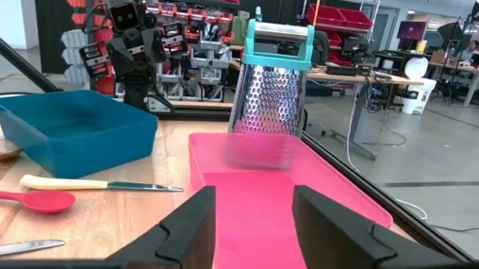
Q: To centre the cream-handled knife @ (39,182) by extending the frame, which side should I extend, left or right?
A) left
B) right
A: A
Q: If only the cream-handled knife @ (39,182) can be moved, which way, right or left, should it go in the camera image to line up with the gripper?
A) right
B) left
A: A
